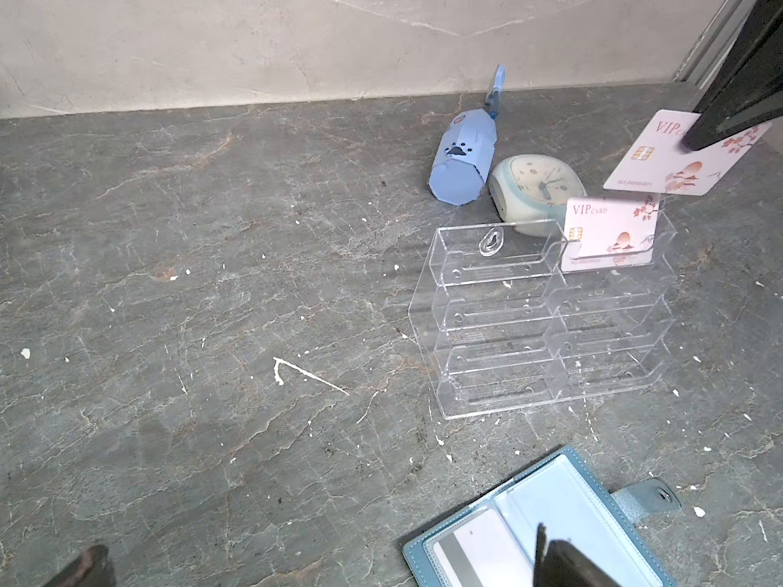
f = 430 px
Increasing the gripper's distance from the held card at 672,165 requires a lateral move to the left.
The racked card at 610,235 is, relative to the gripper in this image, on the right.
The racked card at 610,235, when compared with the sleeved card at 481,583 in the photo, sits on the right.
The way the sleeved card at 481,583 must go, vertically in the frame, to land at the racked card at 610,235 is up.
the on-screen vertical direction for getting the sleeved card at 481,583 to the held card at 672,165 is up
